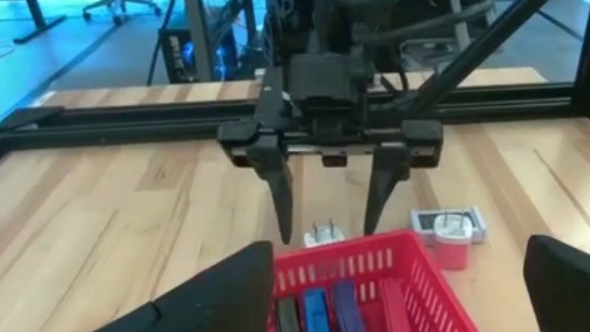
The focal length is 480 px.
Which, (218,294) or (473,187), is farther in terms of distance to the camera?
(473,187)

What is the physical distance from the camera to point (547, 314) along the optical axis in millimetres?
89

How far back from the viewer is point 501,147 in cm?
53.0

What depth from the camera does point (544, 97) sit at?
23.69 inches

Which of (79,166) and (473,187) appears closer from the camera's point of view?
(473,187)

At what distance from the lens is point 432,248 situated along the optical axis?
15.19 inches

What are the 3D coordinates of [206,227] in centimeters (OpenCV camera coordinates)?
(-7.9, 5.7, 45.7)

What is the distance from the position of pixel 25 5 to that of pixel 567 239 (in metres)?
5.284

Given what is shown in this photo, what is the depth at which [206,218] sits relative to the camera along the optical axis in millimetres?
469

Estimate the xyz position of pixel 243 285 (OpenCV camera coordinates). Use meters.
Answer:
(-0.009, 0.021, 0.086)

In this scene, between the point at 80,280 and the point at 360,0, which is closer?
the point at 360,0

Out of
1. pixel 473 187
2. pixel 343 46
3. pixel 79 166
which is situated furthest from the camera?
pixel 79 166

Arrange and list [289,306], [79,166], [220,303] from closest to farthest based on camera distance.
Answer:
[220,303], [289,306], [79,166]

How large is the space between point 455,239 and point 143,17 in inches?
185.08

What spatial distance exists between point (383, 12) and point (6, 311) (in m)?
0.363

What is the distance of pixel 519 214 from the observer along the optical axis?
42.3 centimetres

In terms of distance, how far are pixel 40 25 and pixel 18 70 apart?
0.997 meters

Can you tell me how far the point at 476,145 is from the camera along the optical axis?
1.767ft

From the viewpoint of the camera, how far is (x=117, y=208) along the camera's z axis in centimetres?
50.0

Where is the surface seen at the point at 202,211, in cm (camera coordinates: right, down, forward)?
(-8.7, 4.4, 48.2)

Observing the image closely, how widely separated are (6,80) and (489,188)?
12.006 feet

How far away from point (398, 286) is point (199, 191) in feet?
0.860

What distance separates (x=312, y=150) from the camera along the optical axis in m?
0.401
